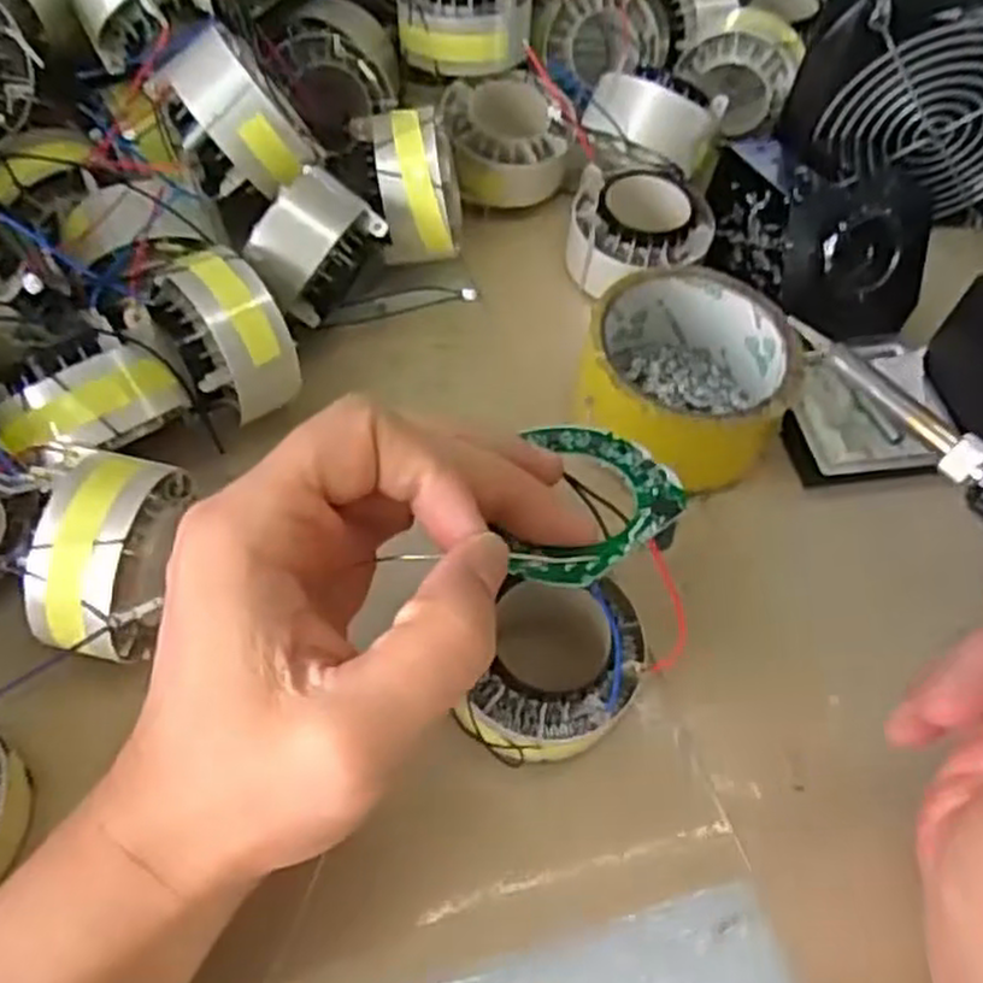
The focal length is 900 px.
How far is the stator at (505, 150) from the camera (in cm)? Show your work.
Opposite edges: (508, 75), (507, 210)
Real size: about 6.8 cm
Size in pixels = sqrt((508 - 507)^2 + (210 - 75)^2) = 135 px
Distance from the camera = focal length * real size / size in pixels = 900 * 6.8 / 135 = 45.3 cm
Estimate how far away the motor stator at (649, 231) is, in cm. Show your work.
Opposite edges: (567, 231), (714, 231)
Real size: about 7.0 cm
Size in pixels = 714 - 567 = 147 px
Distance from the camera = focal length * real size / size in pixels = 900 * 7.0 / 147 = 42.9 cm
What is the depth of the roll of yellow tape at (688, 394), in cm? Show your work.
Opposite edges: (595, 304), (776, 429)
Real size: about 9.1 cm
Size in pixels = sqrt((776 - 595)^2 + (429 - 304)^2) = 220 px
Distance from the camera = focal length * real size / size in pixels = 900 * 9.1 / 220 = 37.2 cm
